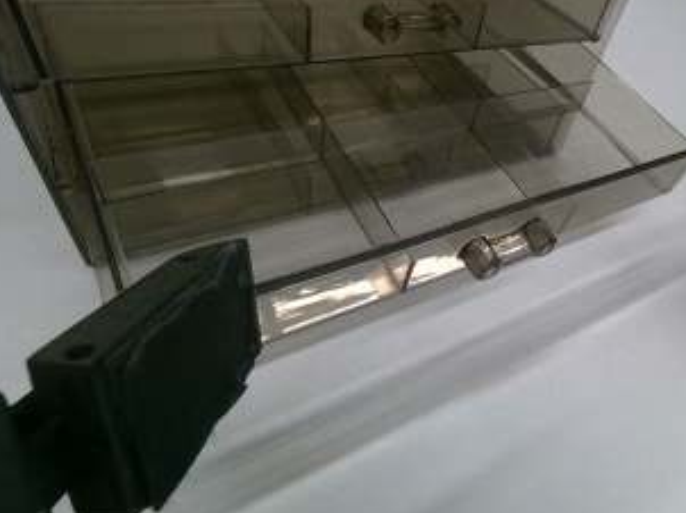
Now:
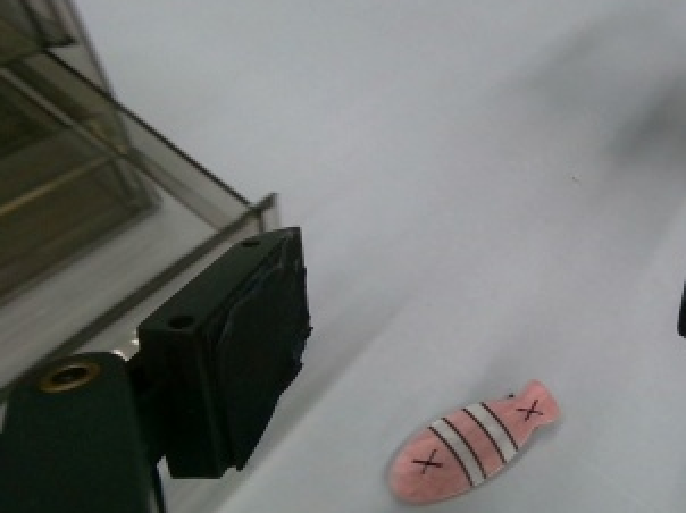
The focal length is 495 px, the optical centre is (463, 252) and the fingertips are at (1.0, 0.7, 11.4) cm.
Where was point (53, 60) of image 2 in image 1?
[586, 45]
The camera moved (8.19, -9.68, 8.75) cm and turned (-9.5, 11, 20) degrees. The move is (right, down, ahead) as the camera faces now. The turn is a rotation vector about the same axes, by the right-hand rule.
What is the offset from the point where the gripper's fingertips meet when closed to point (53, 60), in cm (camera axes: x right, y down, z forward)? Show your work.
Match in image 1: (586, 45)
Lens distortion: small
With the camera's turn undone = (586, 45) rotated by (9.5, -11, -20) degrees = (399, -70)
Disparity in x = 399 - 53 = 346 px
Pixels from centre = 399 - 463 = -64 px
Depth = (focal length * move right - pixels from centre * move ahead) / disparity = (495 * 8.19 - (-64) * 8.75) / 346 = (4054.05 - (-560)) / 346 = 4614.05 / 346 = 13.3 cm
Right of the camera: about -11.2 cm
Down from the camera: about -5.2 cm
Offset = (right, down, depth) - fingertips = (-11.2, -5.2, 13.3) - (1.0, 0.7, 11.4) = (-12.2, -5.9, 1.9) cm
Would closing now pinch that exact spot? no
